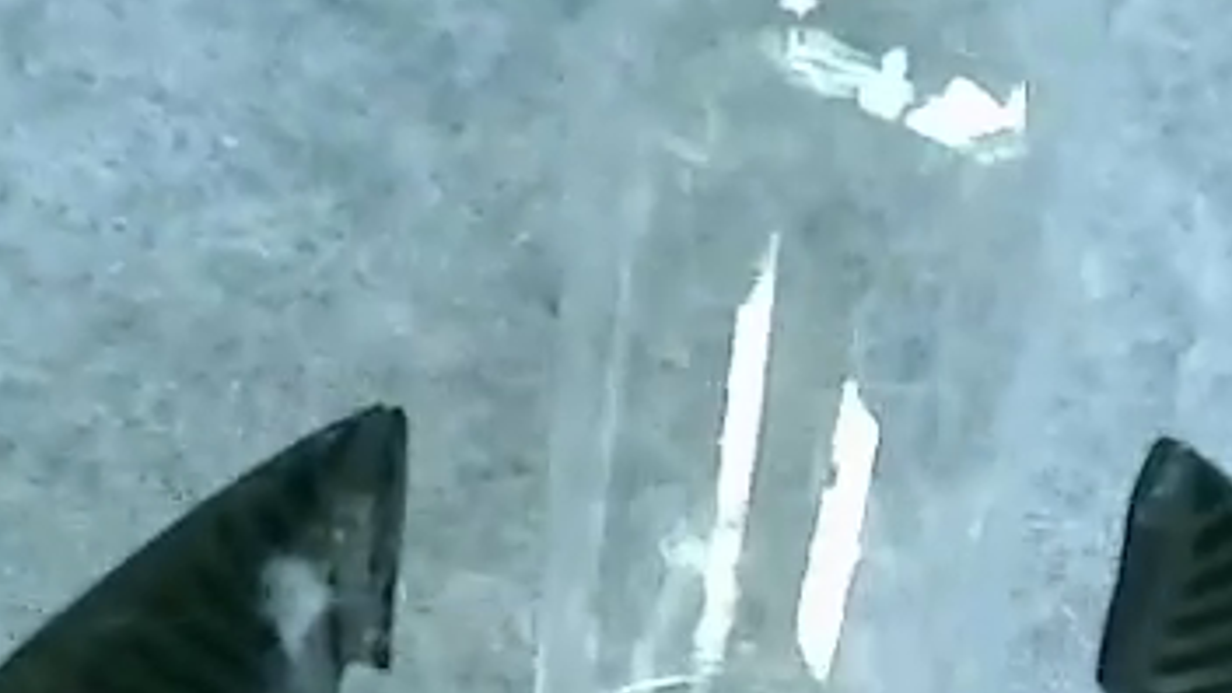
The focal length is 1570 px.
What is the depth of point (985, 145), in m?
0.147
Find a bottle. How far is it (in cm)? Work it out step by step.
Pixel: (803, 225)
Edge pixels: (561, 313), (1018, 349)
Size in pixels = sqrt((1018 - 561)**2 + (349 - 313)**2) = 458 px
Physical size ~ 4.5 cm
Depth = focal length * physical size / size in pixels = 1570 * 4.5 / 458 = 15.4 cm
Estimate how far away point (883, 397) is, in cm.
15.9
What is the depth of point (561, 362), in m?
0.159
